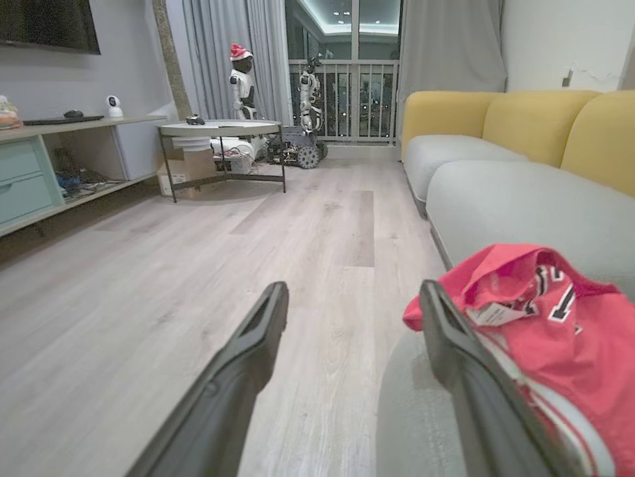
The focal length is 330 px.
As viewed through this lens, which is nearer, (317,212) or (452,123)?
(317,212)

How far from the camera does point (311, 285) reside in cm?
125.4

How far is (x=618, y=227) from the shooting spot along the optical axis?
702 mm

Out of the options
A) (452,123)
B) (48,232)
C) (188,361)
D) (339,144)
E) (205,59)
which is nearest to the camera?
(188,361)

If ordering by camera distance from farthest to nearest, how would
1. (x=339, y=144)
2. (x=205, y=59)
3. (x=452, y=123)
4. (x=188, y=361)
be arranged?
(x=339, y=144), (x=205, y=59), (x=452, y=123), (x=188, y=361)

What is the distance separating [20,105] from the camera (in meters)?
1.867

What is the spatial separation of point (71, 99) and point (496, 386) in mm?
2757

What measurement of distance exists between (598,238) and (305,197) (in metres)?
1.852

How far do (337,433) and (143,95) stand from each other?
296.5 cm

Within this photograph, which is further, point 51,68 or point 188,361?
point 51,68

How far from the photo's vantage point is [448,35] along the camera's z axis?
3.143 metres

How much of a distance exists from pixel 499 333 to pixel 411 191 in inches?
81.68

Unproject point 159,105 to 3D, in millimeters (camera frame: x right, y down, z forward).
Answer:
(-1338, -1133, 2966)

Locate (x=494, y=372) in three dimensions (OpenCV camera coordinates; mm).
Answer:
(43, 33, 77)

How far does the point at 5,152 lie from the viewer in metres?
1.434

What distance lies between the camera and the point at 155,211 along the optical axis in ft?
7.088

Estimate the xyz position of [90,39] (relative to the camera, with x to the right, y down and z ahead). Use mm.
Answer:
(-1443, -1269, 2217)

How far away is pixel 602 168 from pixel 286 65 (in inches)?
123.81

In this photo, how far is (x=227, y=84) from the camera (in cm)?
349.5

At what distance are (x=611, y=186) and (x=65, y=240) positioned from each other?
247.3cm

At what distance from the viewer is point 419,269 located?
4.292 ft

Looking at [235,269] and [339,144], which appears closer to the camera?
[235,269]

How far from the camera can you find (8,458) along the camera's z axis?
0.689 meters
